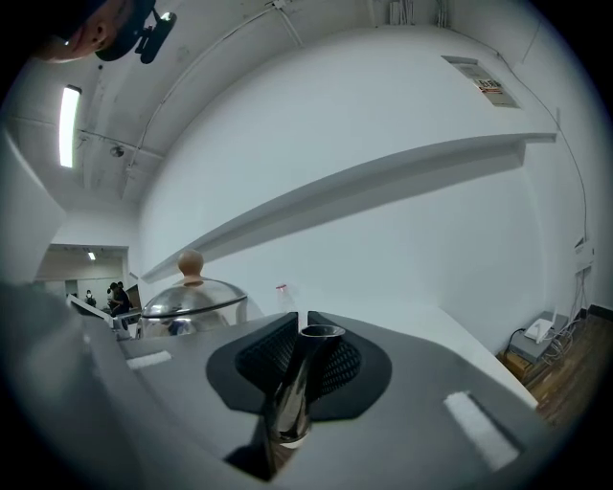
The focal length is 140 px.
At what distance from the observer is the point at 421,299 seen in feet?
1.806

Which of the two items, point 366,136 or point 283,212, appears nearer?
point 366,136

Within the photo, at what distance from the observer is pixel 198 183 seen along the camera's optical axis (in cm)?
88.9

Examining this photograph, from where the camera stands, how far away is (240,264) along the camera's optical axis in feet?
3.016

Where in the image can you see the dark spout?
[298,384]

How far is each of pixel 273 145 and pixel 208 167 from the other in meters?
0.575

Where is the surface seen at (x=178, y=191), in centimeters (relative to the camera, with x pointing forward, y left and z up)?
(102.6, 117.2, 47.3)

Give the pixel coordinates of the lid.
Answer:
(192, 298)

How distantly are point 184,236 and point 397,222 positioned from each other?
1424 mm

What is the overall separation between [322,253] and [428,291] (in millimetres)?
552

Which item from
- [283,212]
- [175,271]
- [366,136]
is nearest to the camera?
[366,136]

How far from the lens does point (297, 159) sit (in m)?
0.603

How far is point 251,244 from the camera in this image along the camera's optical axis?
884 mm

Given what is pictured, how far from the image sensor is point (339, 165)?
53.5cm

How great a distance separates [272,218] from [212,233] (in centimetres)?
43.6

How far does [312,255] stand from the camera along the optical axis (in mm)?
742

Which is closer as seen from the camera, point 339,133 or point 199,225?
point 339,133

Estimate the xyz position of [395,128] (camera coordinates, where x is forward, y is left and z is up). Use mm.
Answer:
(450, -366, 476)

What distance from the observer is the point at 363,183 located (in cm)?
64.6
